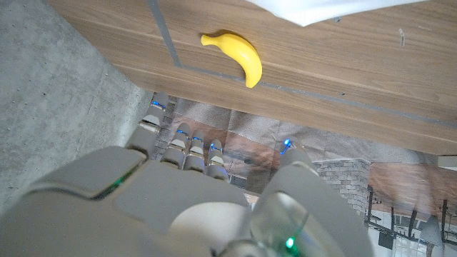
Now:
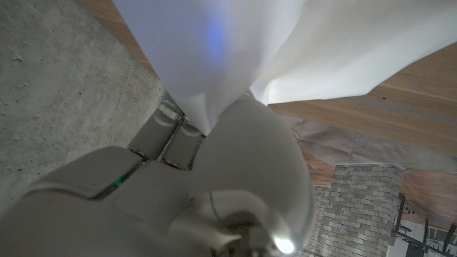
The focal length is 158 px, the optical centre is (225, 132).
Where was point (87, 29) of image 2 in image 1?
[54, 28]
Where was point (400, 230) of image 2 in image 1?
[371, 219]
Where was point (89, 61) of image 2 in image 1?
[56, 60]
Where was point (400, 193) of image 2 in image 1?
[369, 185]
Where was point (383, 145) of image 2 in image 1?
[351, 142]
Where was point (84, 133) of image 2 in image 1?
[48, 138]
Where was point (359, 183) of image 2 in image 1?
[333, 179]
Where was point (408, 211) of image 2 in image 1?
[376, 201]
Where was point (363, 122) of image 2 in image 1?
[331, 120]
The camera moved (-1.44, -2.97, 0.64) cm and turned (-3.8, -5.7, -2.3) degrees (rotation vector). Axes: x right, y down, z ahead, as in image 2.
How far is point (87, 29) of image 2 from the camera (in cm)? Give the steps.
In image 1: (54, 28)
Lens distortion: small, but non-square pixels can throw off triangulation
Depth ≈ 33.3 cm
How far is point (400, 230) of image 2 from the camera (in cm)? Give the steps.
In image 1: (371, 219)
Lens distortion: small, but non-square pixels can throw off triangulation
Depth ≈ 62.9 cm
